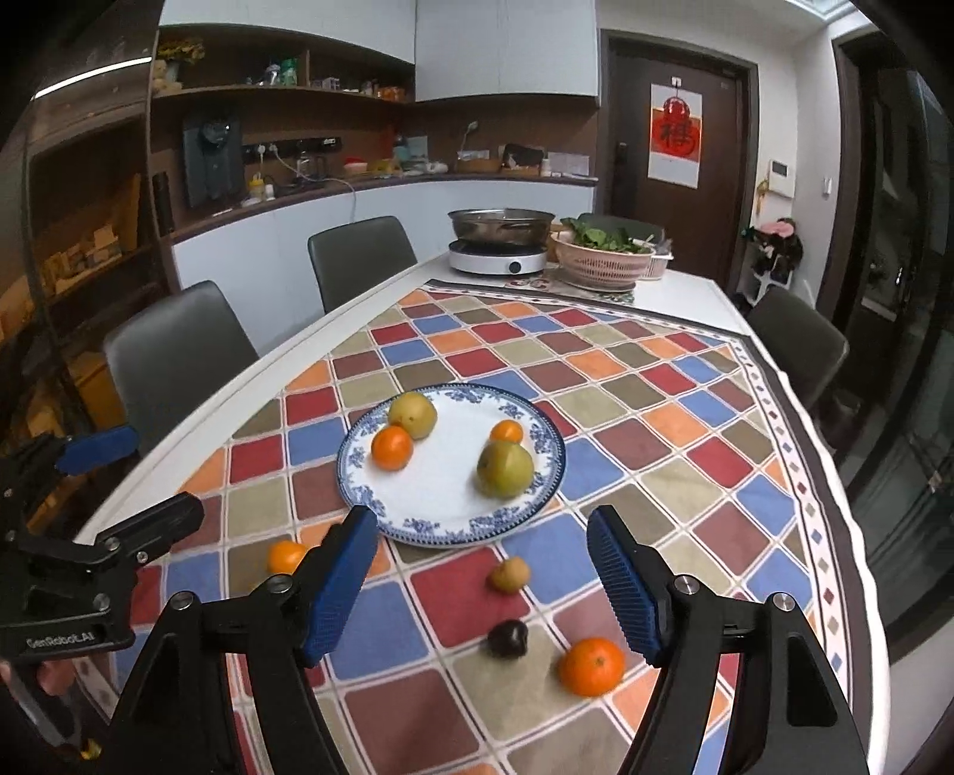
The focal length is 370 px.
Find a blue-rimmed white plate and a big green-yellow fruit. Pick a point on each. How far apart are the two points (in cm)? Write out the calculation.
Blue-rimmed white plate: pixel (425, 504), depth ≈ 30.4 cm
Big green-yellow fruit: pixel (412, 410), depth ≈ 34.7 cm
Offset across the image ≈ 8.2 cm
Depth offset = 34.7 - 30.4 = 4.3 cm
Total distance = √(offset across the image² + depth offset²) = √(8.2² + 4.3²) = 9.3 cm
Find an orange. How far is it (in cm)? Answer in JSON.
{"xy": [594, 666], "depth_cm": 16.8}
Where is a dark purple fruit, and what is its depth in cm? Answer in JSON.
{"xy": [508, 639], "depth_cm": 19.5}
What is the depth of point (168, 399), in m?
0.61
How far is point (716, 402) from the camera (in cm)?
43.1
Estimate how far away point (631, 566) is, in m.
0.08
